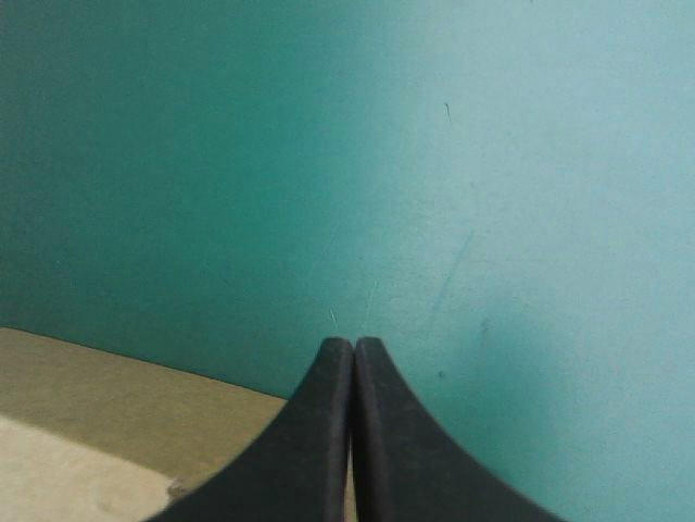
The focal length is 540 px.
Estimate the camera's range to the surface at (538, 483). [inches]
11.8in
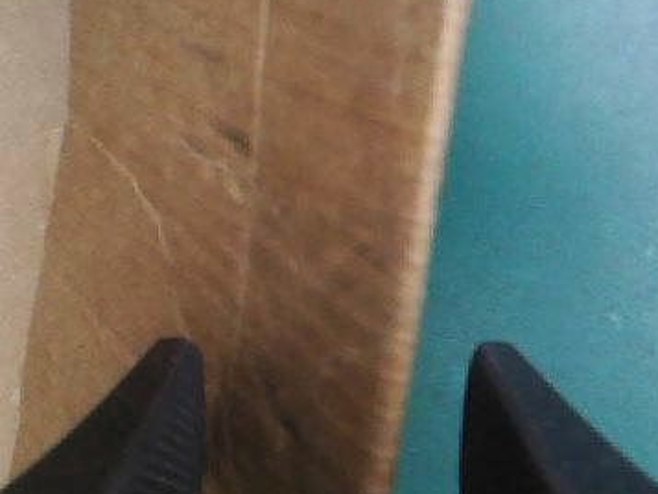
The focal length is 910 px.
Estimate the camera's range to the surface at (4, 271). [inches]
7.9in
